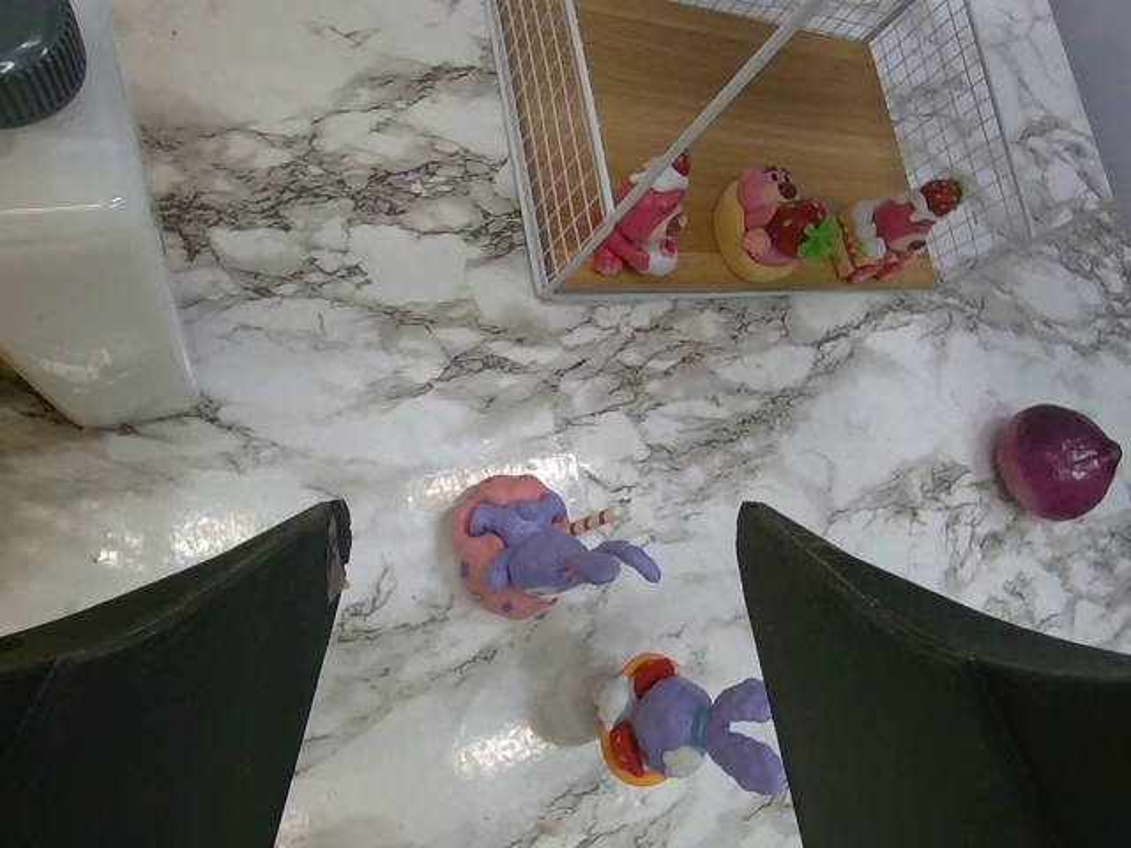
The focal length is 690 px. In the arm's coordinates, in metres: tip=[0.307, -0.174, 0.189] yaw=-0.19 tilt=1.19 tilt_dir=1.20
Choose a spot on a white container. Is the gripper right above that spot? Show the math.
White container: at (87, 248)
Where the gripper would land: (395, 575)
Offset right in the picture ≈ -0.096 m
Offset up in the picture ≈ 0.054 m
Picture right, in the arm's axes = (cos(yaw), sin(yaw)) = (cos(-0.19), sin(-0.19)) = (0.982, -0.189)
Picture up, in the arm's axes = (-sin(yaw), cos(yaw)) = (0.189, 0.982)
Move = offset right × picture right + offset up × picture up = -0.096 × (0.982, -0.189) + 0.054 × (0.189, 0.982) = (-0.084, 0.071) m
New position = tip + move = (0.307, -0.174) + (-0.084, 0.071) = (0.223, -0.103) m
Length of the move = √((-0.084)² + 0.071²) = 0.110 m
Lined up (within 0.02 m)? 0.110 ≥ 0.02, so no
